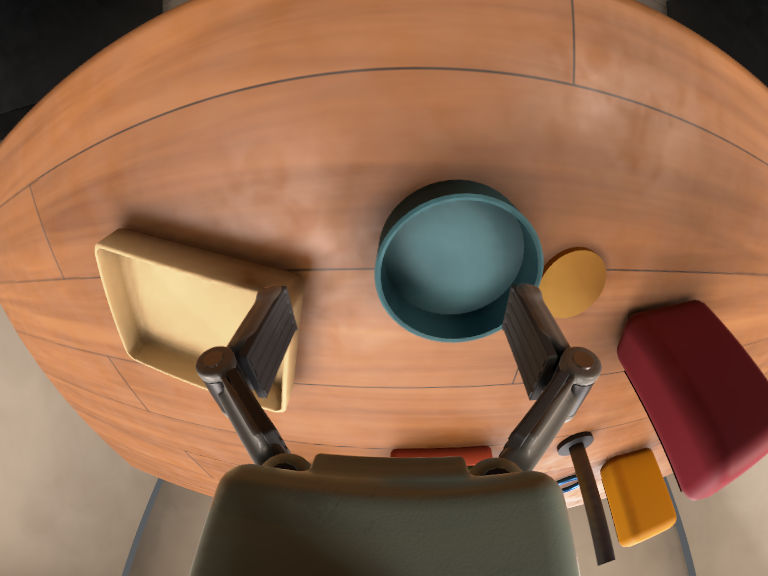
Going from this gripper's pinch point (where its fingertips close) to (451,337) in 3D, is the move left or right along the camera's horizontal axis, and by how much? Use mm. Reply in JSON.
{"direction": "right", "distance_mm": 33}

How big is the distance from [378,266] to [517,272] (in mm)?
86

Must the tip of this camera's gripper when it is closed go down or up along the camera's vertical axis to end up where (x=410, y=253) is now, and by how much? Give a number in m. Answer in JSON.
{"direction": "up", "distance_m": 0.027}

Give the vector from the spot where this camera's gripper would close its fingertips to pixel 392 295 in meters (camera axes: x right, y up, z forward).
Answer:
(-0.002, 0.004, 0.042)

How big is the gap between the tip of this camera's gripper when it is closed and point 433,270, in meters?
0.05

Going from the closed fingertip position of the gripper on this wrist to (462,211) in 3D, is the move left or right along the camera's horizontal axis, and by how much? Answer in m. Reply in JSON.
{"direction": "right", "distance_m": 0.035}

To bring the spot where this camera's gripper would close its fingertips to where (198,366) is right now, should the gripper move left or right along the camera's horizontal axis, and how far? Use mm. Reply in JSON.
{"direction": "left", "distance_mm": 69}

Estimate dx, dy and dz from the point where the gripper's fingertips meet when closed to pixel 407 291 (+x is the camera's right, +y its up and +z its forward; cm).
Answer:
(0.8, 0.6, 5.1)

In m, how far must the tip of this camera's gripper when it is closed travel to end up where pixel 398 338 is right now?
0.08

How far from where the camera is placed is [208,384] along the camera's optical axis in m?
0.09

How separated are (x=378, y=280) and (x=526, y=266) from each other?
8.4cm

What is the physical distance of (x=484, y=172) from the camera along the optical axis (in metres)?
0.15

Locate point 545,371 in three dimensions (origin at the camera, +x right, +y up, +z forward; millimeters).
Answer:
(54, -28, 93)

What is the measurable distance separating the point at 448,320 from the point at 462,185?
0.09m

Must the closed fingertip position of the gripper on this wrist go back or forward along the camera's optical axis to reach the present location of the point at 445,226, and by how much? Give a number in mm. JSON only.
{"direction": "forward", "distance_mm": 27}

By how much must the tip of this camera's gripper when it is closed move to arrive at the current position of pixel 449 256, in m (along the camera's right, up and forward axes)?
(0.031, 0.026, 0.036)

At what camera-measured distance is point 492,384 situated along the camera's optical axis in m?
0.24

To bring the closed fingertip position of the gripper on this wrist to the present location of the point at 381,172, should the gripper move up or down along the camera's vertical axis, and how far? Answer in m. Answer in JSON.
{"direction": "up", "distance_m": 0.067}

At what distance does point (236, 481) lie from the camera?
1.86 inches

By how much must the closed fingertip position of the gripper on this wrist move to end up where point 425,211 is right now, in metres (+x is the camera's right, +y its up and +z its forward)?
(0.015, 0.048, 0.023)
